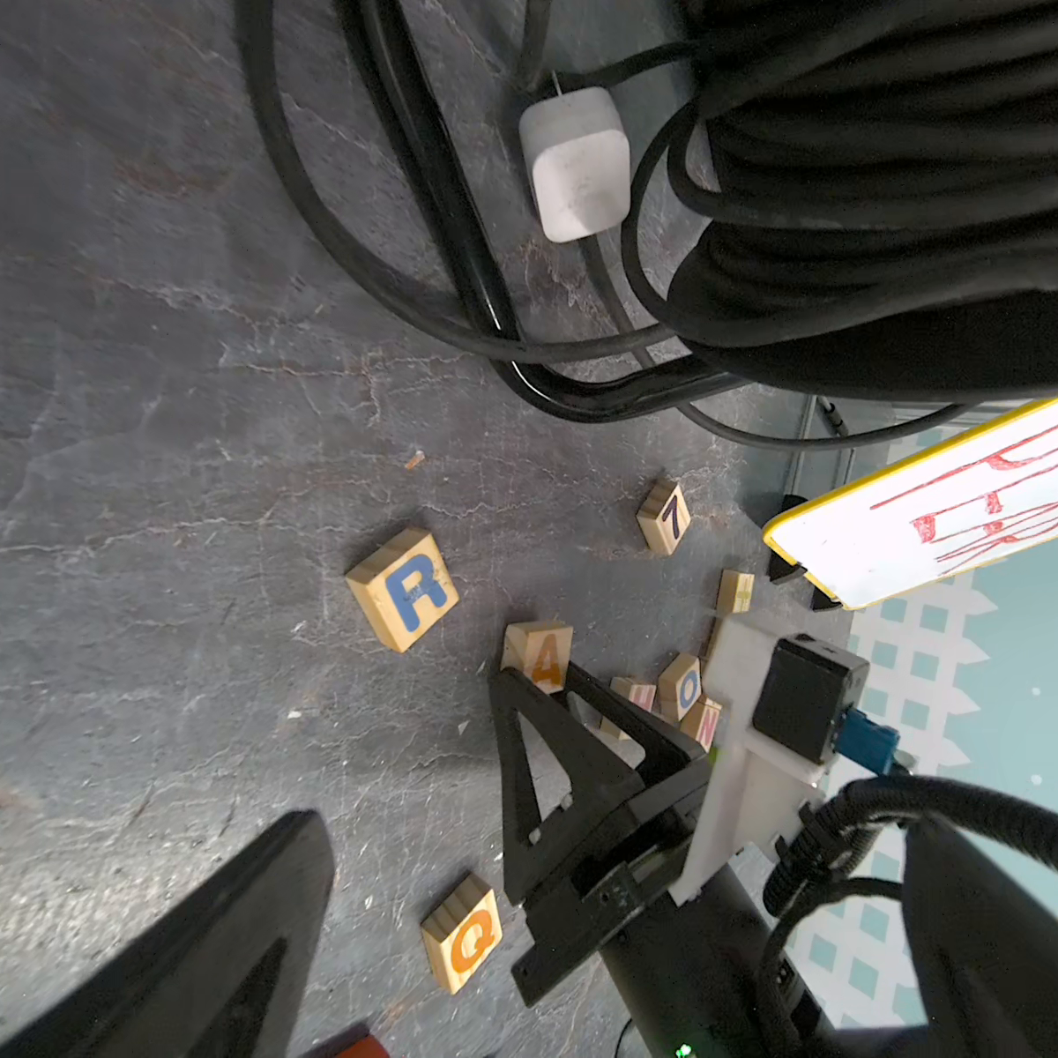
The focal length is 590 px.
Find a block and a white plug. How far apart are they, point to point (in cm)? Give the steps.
Block: at (400, 582), depth ≈ 20.4 cm
White plug: at (577, 152), depth ≈ 21.0 cm
Offset across the image ≈ 15.5 cm
Depth offset = 21.0 - 20.4 = 0.6 cm
Distance = √(offset across the image² + depth offset²) = √(15.5² + 0.6²) = 15.5 cm
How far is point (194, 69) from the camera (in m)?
0.151
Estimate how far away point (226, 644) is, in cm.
17.6
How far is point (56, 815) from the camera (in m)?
0.149
